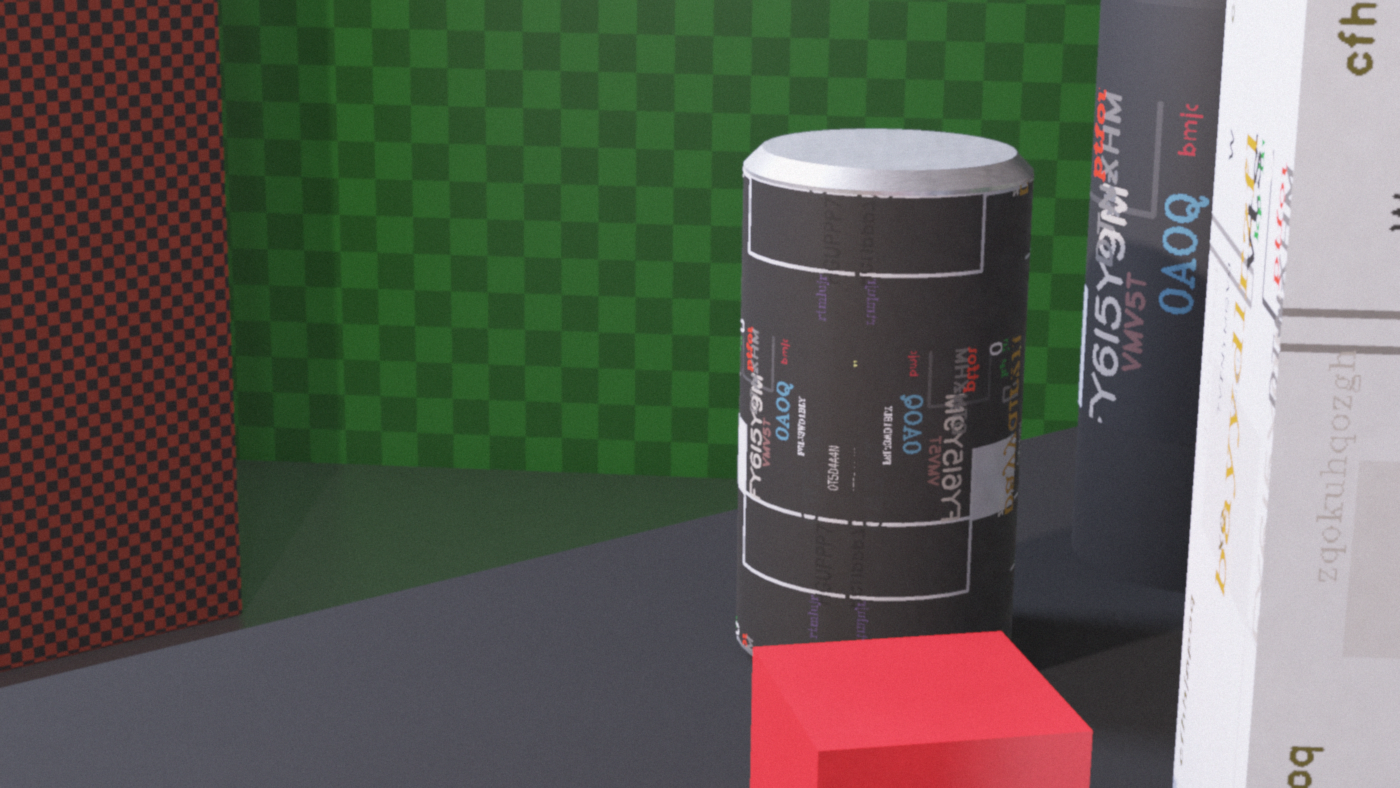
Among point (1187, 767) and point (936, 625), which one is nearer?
point (1187, 767)

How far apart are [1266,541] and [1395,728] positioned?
34 mm

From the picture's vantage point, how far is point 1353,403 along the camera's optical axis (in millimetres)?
332

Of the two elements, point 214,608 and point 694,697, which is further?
point 214,608

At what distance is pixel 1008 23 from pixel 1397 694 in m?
3.358

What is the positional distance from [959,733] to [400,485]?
3432 mm

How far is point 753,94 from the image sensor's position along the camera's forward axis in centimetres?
368.8

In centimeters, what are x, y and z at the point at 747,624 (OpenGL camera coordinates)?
(1.1, -5.4, -55.9)

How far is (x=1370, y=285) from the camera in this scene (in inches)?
12.89

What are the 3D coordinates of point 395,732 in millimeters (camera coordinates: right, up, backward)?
(-67, -74, -522)

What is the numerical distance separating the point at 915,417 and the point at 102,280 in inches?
101.83

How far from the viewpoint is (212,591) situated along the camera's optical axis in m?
3.178

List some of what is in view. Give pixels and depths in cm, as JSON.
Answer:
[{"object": "can", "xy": [880, 385], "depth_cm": 52.2}]

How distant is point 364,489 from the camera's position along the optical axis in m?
3.772

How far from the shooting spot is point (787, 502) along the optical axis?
0.538 meters

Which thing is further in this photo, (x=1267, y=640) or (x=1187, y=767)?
(x=1187, y=767)

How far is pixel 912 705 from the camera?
415 mm

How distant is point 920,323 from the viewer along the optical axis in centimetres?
51.9
